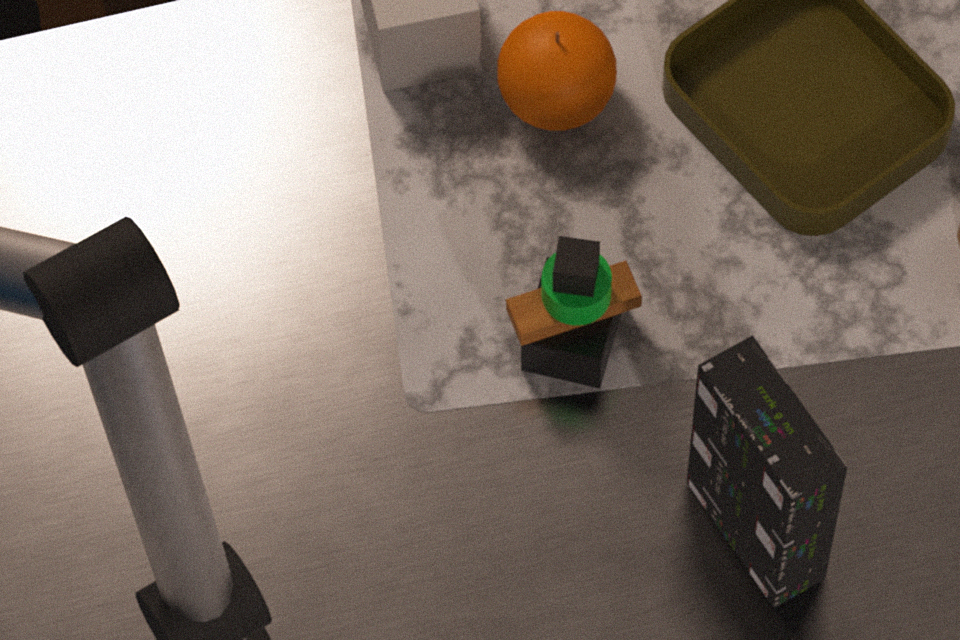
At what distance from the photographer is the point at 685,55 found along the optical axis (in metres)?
2.316

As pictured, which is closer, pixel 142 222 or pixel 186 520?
pixel 186 520

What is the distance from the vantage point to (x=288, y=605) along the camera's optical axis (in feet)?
7.018

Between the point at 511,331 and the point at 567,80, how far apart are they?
0.552ft

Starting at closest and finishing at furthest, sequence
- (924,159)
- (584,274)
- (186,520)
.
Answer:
(186,520) < (584,274) < (924,159)

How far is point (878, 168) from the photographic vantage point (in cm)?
227.5

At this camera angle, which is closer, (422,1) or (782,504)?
(782,504)

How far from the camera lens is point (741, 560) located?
214.8 centimetres

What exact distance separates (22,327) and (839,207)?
53.8 centimetres

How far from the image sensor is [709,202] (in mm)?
2268

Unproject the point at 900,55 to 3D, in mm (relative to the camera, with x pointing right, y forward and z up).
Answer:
(282, 2297, 177)

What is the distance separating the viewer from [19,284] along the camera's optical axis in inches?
69.35

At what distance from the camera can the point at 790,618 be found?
2.131 meters

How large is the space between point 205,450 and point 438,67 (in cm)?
31.3

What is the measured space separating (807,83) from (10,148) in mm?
537

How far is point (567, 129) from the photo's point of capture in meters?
2.269

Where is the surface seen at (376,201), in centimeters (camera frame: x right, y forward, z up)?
(-6.9, 227.2, 7.9)
